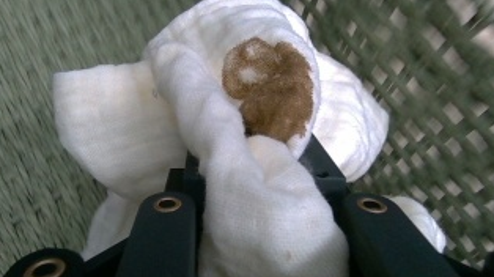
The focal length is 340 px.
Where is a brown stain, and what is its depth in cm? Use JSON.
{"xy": [276, 93], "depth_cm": 9.0}
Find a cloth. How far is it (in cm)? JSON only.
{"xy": [233, 77], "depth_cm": 9.5}
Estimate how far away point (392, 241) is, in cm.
6.2
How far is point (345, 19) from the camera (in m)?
0.145
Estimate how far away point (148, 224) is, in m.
0.067
